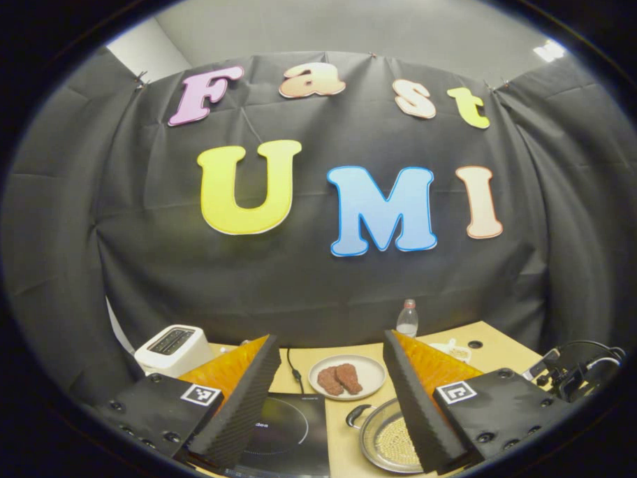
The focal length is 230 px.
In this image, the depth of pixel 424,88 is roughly 74.2 centimetres.
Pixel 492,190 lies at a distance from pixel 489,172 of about 8.5 centimetres.
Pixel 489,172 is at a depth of 66.1 centimetres.
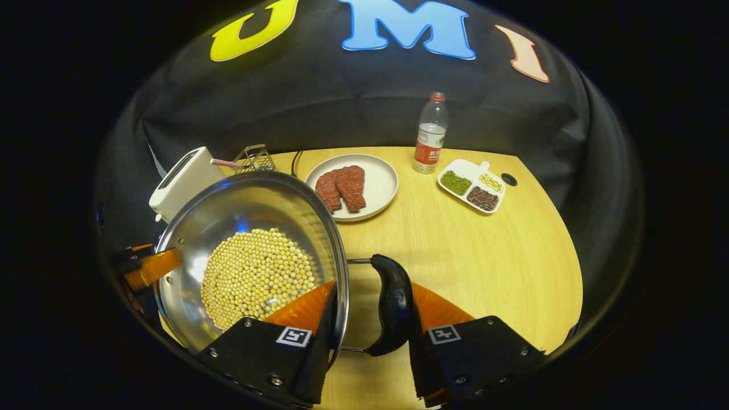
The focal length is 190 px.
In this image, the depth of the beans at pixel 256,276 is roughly 17.1 centimetres.
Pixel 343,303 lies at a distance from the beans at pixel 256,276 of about 13.6 centimetres.
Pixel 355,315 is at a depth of 23.4 centimetres.
